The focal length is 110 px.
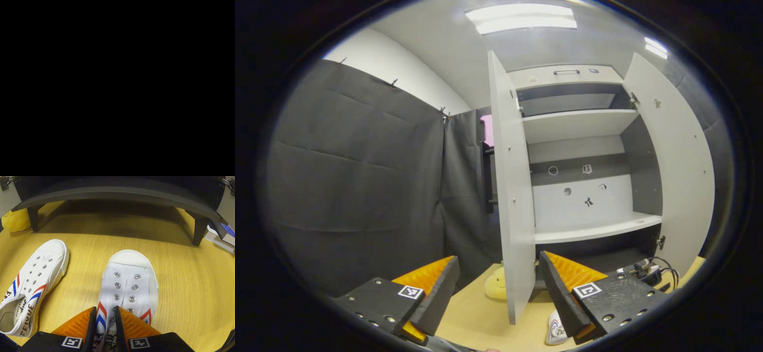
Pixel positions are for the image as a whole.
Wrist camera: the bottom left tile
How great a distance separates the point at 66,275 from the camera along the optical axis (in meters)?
0.186

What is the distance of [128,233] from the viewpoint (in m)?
0.251

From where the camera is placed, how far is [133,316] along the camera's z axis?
11.7 cm

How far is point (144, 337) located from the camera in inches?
2.80

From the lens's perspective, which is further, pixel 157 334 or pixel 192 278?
pixel 192 278

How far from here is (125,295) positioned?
0.473 ft

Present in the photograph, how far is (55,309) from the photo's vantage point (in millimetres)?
149

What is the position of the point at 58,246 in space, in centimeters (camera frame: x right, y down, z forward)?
(-10.9, -3.7, 18.1)

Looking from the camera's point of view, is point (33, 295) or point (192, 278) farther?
point (192, 278)

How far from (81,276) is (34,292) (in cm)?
8.9

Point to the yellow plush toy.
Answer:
(15, 220)

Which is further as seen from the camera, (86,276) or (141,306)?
(86,276)

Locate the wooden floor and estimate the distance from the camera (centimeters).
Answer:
(197,281), 18.9 centimeters

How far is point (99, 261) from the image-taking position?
0.675 feet

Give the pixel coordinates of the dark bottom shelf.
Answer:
(111, 192)

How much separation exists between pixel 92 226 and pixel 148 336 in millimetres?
272

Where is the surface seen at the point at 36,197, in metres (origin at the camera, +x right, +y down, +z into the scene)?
(-0.167, -0.162, 0.145)

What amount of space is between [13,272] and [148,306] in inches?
11.50

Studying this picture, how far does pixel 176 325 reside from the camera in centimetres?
14.4

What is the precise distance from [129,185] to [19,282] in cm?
27.5
